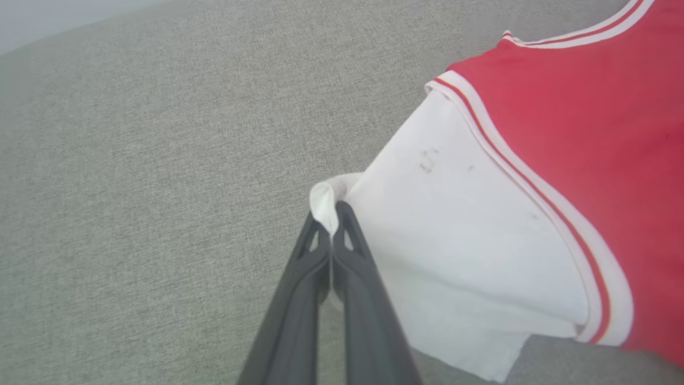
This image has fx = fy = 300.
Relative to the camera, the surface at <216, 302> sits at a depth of 15 centimetres.
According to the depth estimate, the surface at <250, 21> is 25 centimetres from the camera.
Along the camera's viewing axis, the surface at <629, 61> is 20 centimetres out.
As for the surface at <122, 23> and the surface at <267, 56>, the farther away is the surface at <122, 23>.
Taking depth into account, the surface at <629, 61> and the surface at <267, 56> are 27 centimetres apart.
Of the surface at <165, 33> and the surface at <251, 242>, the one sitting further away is the surface at <165, 33>.
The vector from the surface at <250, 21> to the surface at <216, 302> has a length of 23 centimetres.
